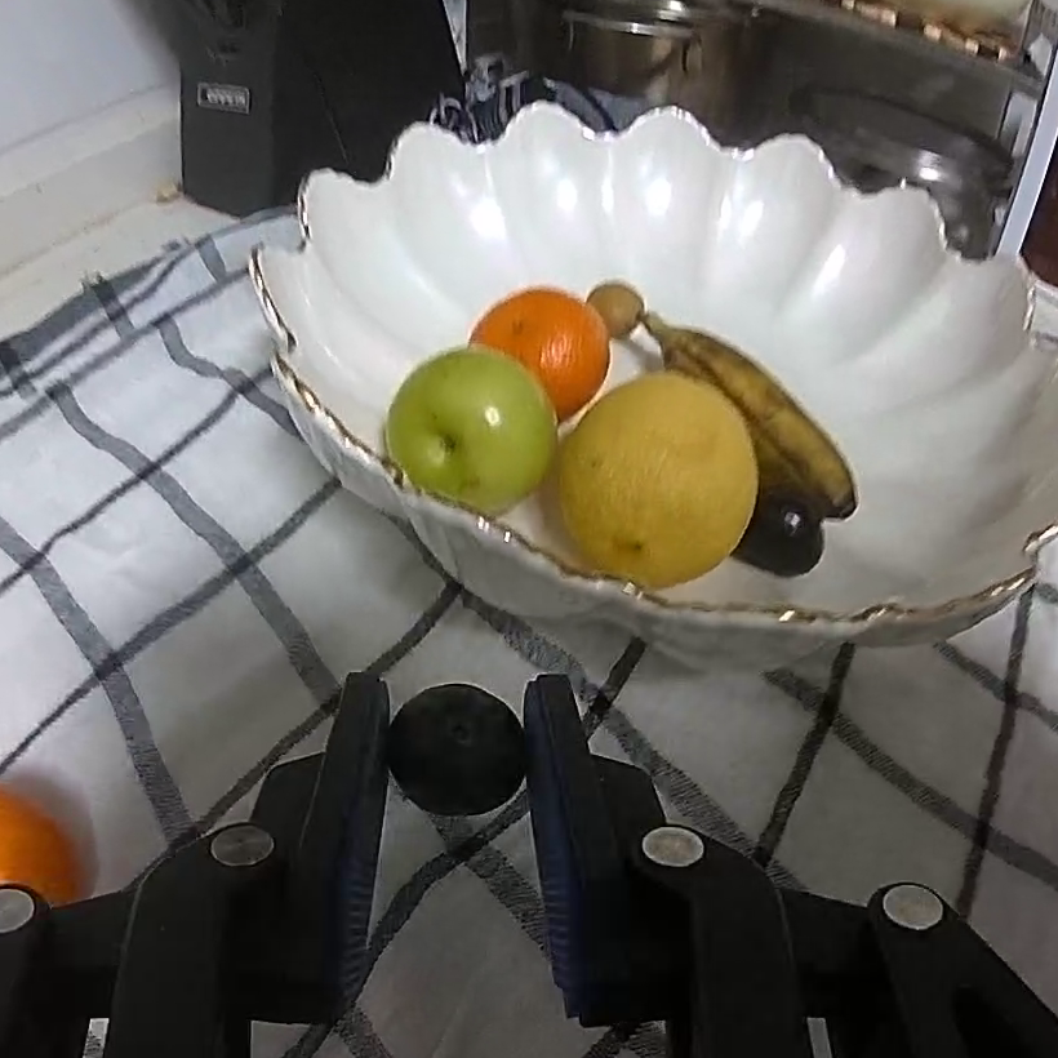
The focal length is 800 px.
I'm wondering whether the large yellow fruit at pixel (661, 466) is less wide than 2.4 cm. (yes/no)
No
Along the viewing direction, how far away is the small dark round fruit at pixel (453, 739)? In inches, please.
Roughly 4.6 in.
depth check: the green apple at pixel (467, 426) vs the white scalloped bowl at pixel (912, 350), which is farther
The white scalloped bowl is more distant.
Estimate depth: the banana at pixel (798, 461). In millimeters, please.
It's about 225 mm away.
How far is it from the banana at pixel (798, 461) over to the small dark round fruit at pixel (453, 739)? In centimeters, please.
My estimate is 15.7 cm.
